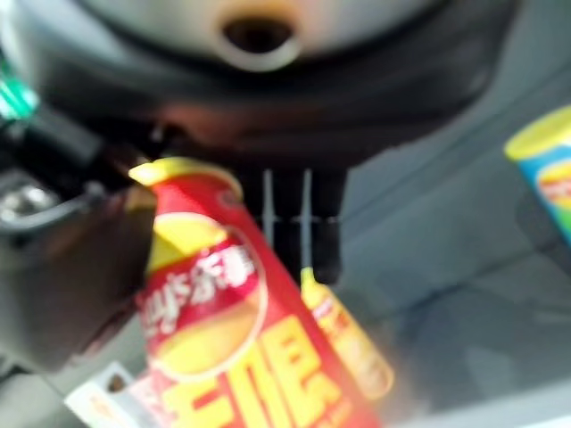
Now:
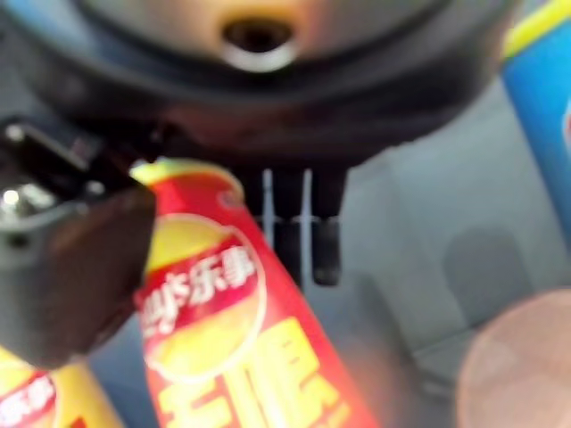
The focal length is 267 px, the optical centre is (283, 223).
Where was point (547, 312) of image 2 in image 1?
out of view
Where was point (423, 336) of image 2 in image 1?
[522, 256]
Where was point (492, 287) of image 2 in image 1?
out of view
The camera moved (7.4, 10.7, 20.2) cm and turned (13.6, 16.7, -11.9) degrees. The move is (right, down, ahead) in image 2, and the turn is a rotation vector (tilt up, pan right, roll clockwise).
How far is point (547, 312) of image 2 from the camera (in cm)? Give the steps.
Same point in image 1: out of view, so can't triangulate
Depth by eye ≈ 23.9 cm
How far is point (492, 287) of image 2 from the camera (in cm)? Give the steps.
Same point in image 1: out of view, so can't triangulate
Depth by eye ≈ 25.8 cm
